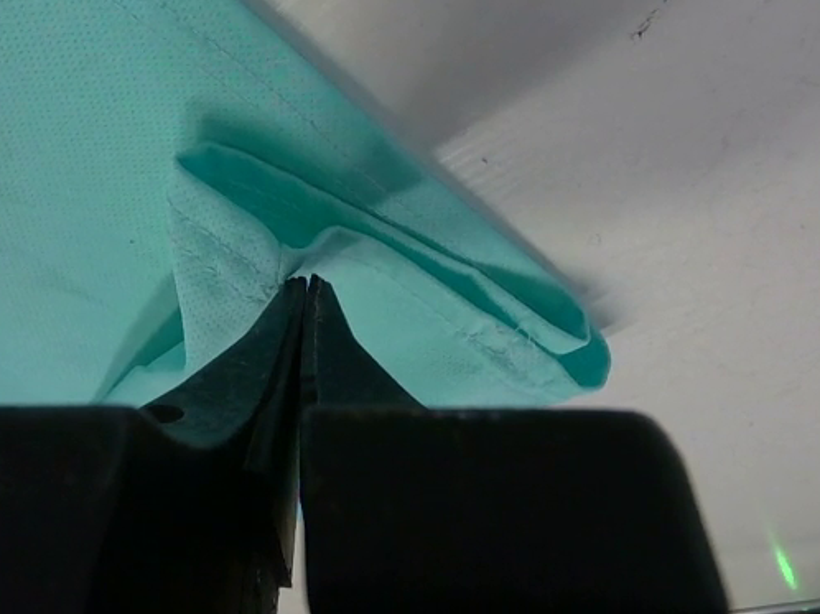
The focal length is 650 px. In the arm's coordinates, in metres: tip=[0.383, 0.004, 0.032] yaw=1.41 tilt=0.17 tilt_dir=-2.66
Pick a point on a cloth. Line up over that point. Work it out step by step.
Cloth: at (66, 163)
Where the gripper would land: (314, 263)
Offset right in the image ≈ -0.059 m
Offset up in the image ≈ 0.021 m
Image right, in the arm's axes = (cos(yaw), sin(yaw)) = (cos(1.41), sin(1.41)) = (0.160, 0.987)
Image up, in the arm's axes = (-sin(yaw), cos(yaw)) = (-0.987, 0.160)
Move = offset right × image right + offset up × image up = -0.059 × (0.160, 0.987) + 0.021 × (-0.987, 0.160) = (-0.030, -0.055) m
Goal = tip + move = (0.383, 0.004) + (-0.030, -0.055) = (0.353, -0.051) m
Distance to move = √((-0.030)² + (-0.055)²) = 0.063 m
Lined up to begin with (within 0.02 m)? 0.063 ≥ 0.02, so no
